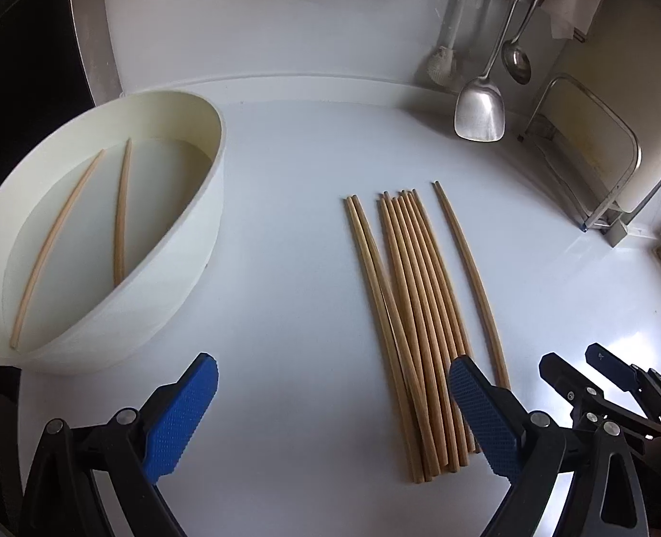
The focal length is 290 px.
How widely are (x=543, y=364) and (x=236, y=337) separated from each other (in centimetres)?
20.4

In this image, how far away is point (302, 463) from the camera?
0.147 metres

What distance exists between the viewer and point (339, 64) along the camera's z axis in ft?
1.113

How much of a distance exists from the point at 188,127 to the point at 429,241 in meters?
0.255

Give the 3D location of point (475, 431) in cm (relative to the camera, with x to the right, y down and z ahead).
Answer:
(5.0, 5.6, 8.1)

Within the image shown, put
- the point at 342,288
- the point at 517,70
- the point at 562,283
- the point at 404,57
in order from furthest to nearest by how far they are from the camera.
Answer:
the point at 404,57, the point at 517,70, the point at 562,283, the point at 342,288

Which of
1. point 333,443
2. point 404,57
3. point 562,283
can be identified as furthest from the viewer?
point 404,57

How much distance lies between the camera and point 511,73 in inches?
10.69

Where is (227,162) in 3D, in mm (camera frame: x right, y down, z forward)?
(-109, -112, 282)

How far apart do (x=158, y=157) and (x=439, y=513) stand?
0.380 meters

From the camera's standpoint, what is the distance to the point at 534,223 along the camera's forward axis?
0.290 metres

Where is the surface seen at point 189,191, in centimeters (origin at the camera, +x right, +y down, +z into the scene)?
(-11.8, -6.5, 22.0)

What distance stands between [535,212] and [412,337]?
0.846 ft

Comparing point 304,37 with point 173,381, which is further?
point 304,37

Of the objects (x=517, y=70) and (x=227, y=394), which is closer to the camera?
(x=227, y=394)

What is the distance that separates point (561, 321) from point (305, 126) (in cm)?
36.0

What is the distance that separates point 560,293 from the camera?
0.237 m

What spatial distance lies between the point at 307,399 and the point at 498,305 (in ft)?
0.573

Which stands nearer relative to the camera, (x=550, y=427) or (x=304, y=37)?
(x=550, y=427)

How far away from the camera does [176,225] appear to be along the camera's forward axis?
0.429 ft

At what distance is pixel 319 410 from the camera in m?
0.166

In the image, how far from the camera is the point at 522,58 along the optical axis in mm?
261

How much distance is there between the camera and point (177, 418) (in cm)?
7.3
